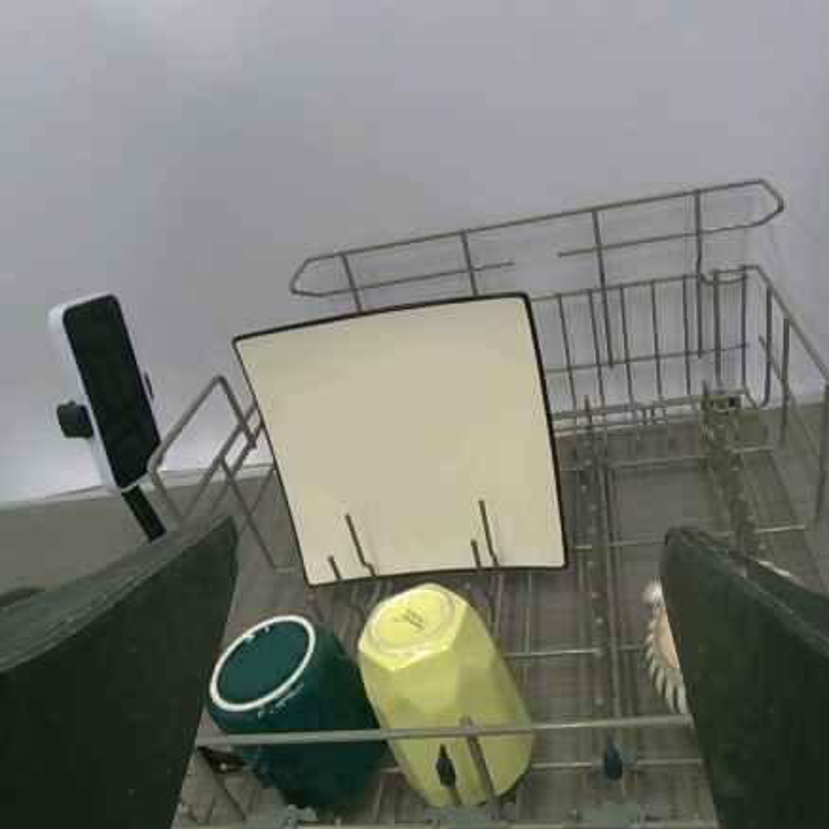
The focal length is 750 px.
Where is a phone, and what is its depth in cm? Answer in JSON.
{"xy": [110, 387], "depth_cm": 57.7}
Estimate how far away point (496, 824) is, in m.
0.372
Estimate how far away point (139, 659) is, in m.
0.107
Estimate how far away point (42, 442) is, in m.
0.873
